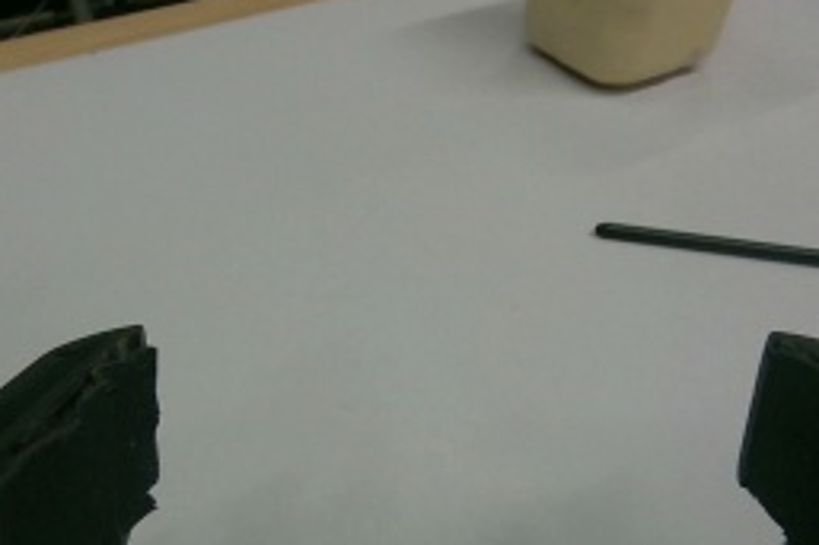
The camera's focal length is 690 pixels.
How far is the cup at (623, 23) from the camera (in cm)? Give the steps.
Physical span ≈ 9.9 cm
Edges: (527, 23), (724, 23)
Span in pixels = 724 - 527 = 197 px
Distance from the camera = focal length × physical span / span in pixels = 690 × 9.9 / 197 = 34.7 cm
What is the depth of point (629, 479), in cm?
19.6
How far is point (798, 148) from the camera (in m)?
0.317
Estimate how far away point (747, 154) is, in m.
0.313
